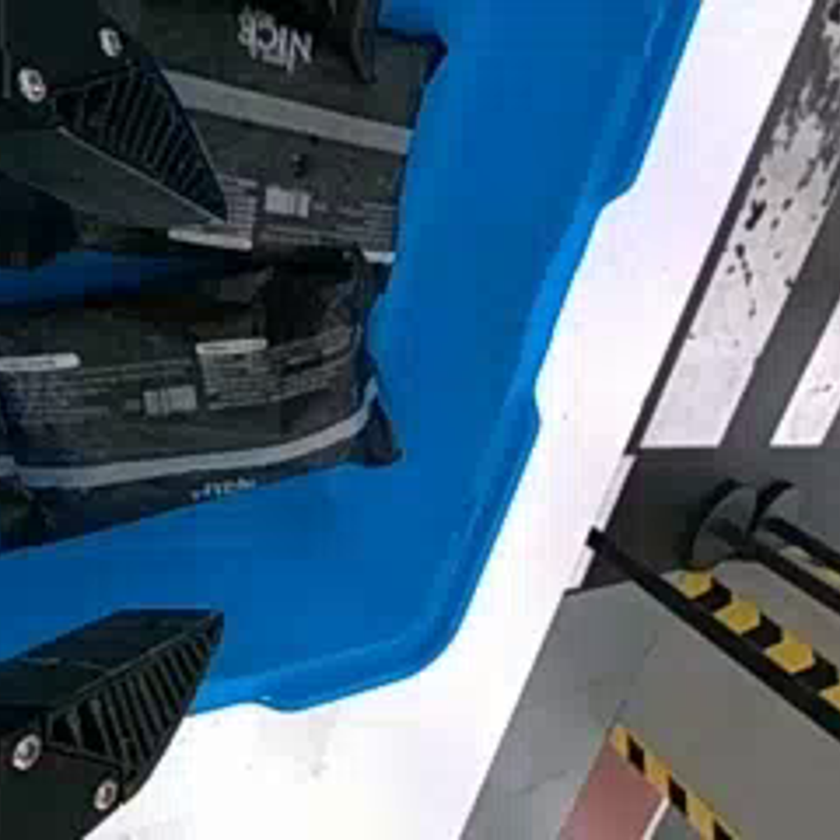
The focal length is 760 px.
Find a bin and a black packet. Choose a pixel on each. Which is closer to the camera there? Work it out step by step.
Bin: at (337, 554), depth ~ 32.0 cm
Black packet: at (141, 400), depth ~ 22.1 cm
Compare the depths: 22.1 < 32.0
Closer to the camera: black packet
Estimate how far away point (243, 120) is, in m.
0.212
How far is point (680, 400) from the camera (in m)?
1.991
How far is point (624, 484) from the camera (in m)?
2.008
